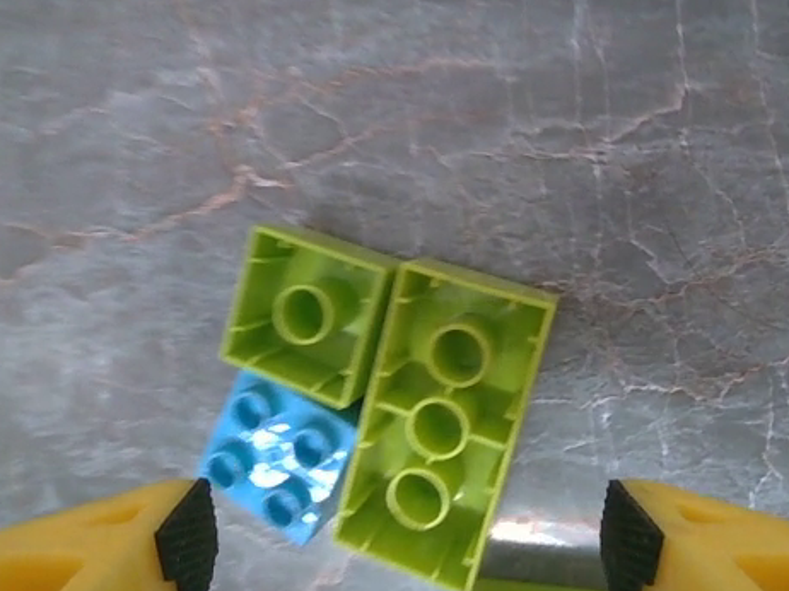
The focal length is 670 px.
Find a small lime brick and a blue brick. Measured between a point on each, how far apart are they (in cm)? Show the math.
Small lime brick: pixel (306, 316), depth ~ 15.0 cm
Blue brick: pixel (277, 455), depth ~ 15.2 cm
Offset across the image ~ 3.2 cm
Depth offset = 15.2 - 15.0 = 0.2 cm
Straight-line distance = sqrt(offset across the image**2 + depth offset**2) = sqrt(3.2**2 + 0.2**2) = 3.2 cm
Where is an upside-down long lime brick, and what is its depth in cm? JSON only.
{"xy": [441, 424], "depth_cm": 14.3}
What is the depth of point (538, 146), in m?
0.151
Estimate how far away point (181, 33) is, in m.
0.175
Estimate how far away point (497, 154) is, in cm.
15.3
